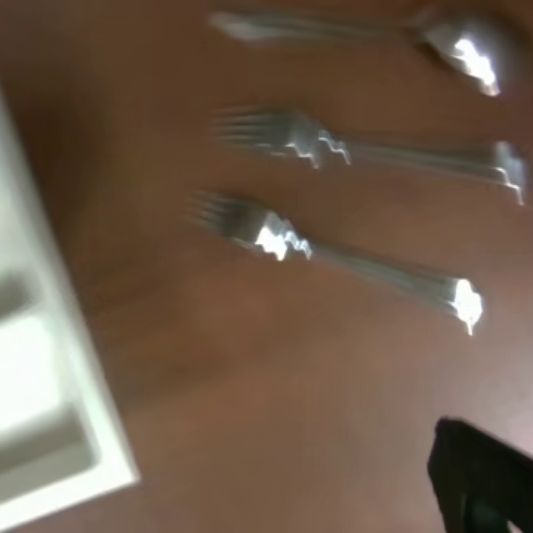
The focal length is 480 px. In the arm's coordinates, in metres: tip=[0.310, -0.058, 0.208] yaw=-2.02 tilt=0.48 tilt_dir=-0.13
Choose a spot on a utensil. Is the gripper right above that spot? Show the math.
Utensil: pixel (245, 221)
Going straight down, the gripper lands at: (250, 328)
Error right in the picture ≈ -0.004 m
Error up in the picture ≈ 0.068 m
Picture right, in the arm's axes = (cos(yaw), sin(yaw)) = (cos(-2.02), sin(-2.02)) = (-0.434, -0.901)
Picture up, in the arm's axes = (-sin(yaw), cos(yaw)) = (0.901, -0.434)
Move = error right × picture right + error up × picture up = -0.004 × (-0.434, -0.901) + 0.068 × (0.901, -0.434) = (0.063, -0.026) m
Goal = tip + move = (0.310, -0.058) + (0.063, -0.026) = (0.373, -0.084) m
Distance to move = √(0.063² + (-0.026)²) = 0.068 m
Lined up (within 0.02 m)? 0.068 ≥ 0.02, so no
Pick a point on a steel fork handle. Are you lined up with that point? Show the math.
Steel fork handle: pixel (441, 289)
Going straight down, the gripper lands at: (250, 328)
Error right in the picture ≈ 0.115 m
Error up in the picture ≈ 0.026 m
Picture right, in the arm's axes = (cos(yaw), sin(yaw)) = (cos(-2.02), sin(-2.02)) = (-0.434, -0.901)
Picture up, in the arm's axes = (-sin(yaw), cos(yaw)) = (0.901, -0.434)
Move = error right × picture right + error up × picture up = 0.115 × (-0.434, -0.901) + 0.026 × (0.901, -0.434) = (-0.026, -0.115) m
Goal = tip + move = (0.310, -0.058) + (-0.026, -0.115) = (0.284, -0.173) m
Distance to move = √((-0.026)² + (-0.115)²) = 0.118 m
Lined up (within 0.02 m)? 0.118 ≥ 0.02, so no
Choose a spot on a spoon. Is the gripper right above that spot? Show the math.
Spoon: pixel (477, 42)
Going straight down, the gripper lands at: (250, 328)
Error right in the picture ≈ 0.136 m
Error up in the picture ≈ 0.176 m
Picture right, in the arm's axes = (cos(yaw), sin(yaw)) = (cos(-2.02), sin(-2.02)) = (-0.434, -0.901)
Picture up, in the arm's axes = (-sin(yaw), cos(yaw)) = (0.901, -0.434)
Move = error right × picture right + error up × picture up = 0.136 × (-0.434, -0.901) + 0.176 × (0.901, -0.434) = (0.100, -0.199) m
Goal = tip + move = (0.310, -0.058) + (0.100, -0.199) = (0.410, -0.257) m
Distance to move = √(0.100² + (-0.199)²) = 0.223 m
Lined up (within 0.02 m)? 0.223 ≥ 0.02, so no
